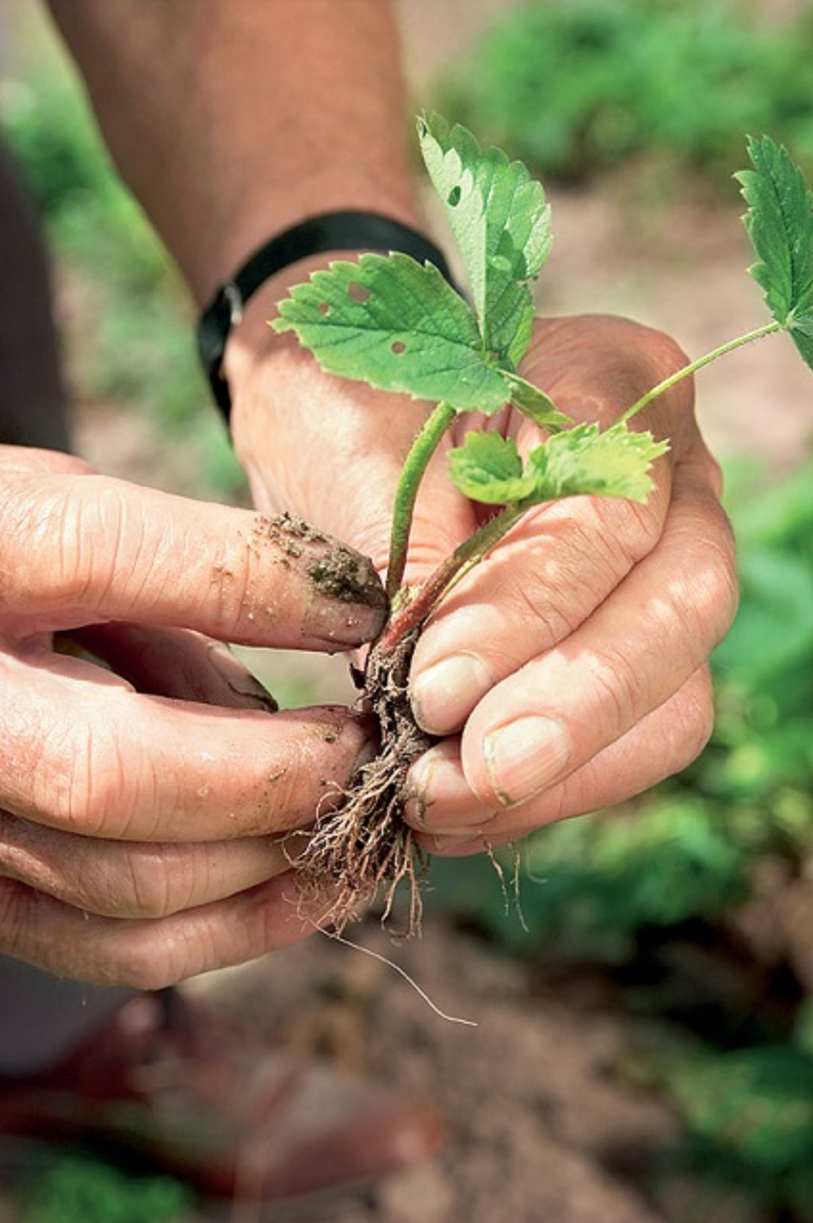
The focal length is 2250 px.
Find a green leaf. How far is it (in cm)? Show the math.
Pixel: (491, 230)
Endpoints: (461, 127), (524, 353)
Span in the image = √((524 - 461)² + (353 - 127)²) = 235 px
Physical span ≈ 3.8 cm
Depth = focal length × physical span / span in the image = 2250 × 3.8 / 235 = 36.4 cm
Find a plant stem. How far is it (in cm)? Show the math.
Pixel: (411, 491)
Endpoints: (388, 595), (440, 403)
Span in the image = √((440 - 388)² + (595 - 403)²) = 199 px
Physical span ≈ 3.3 cm
Depth = focal length × physical span / span in the image = 2250 × 3.3 / 199 = 37.3 cm
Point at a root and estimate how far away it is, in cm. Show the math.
Pixel: (372, 809)
Endpoints: (342, 928), (411, 633)
Span in the image = √((411 - 342)² + (928 - 633)²) = 303 px
Physical span ≈ 5.4 cm
Depth = focal length × physical span / span in the image = 2250 × 5.4 / 303 = 40.1 cm
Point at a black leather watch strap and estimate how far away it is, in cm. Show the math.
Pixel: (288, 253)
Endpoints: (198, 336), (390, 217)
Span in the image = √((390 - 198)² + (336 - 217)²) = 226 px
Physical span ≈ 4.8 cm
Depth = focal length × physical span / span in the image = 2250 × 4.8 / 226 = 47.8 cm
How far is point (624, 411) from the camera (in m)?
0.393
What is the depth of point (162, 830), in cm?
38.3
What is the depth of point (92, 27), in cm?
54.4
